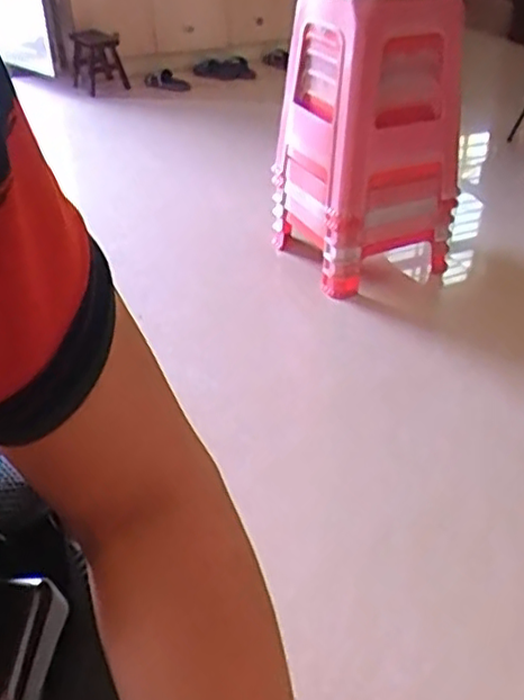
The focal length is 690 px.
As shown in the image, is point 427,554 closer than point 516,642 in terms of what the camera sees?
No

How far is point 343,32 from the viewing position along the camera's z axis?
57.47 inches

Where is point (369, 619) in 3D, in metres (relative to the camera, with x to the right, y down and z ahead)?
(0.216, 0.542, 1.380)

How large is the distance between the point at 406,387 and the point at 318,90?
2.358 ft

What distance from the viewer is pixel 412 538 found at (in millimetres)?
1438

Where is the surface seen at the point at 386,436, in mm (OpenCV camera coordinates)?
(282, 195, 1562)

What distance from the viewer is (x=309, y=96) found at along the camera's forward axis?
5.438ft

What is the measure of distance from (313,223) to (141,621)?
164.4 centimetres

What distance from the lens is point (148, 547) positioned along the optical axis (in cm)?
25.1

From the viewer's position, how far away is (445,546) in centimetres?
139.5

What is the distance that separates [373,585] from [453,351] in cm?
54.0

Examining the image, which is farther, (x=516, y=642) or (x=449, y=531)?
(x=449, y=531)

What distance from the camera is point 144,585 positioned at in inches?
9.81

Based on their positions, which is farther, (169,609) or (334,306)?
(334,306)

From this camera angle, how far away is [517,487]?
139.1 centimetres

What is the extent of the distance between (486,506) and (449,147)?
849 millimetres

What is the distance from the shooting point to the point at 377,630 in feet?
4.474

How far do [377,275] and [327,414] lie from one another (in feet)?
1.796

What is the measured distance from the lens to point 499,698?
46.38 inches

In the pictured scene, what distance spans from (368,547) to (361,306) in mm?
644

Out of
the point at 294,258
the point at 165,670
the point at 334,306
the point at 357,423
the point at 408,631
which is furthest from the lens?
the point at 294,258

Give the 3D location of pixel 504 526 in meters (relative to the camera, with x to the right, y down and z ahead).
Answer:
(0.487, 0.353, 1.379)

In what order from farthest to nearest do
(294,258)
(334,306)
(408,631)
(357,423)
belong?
(294,258)
(334,306)
(357,423)
(408,631)
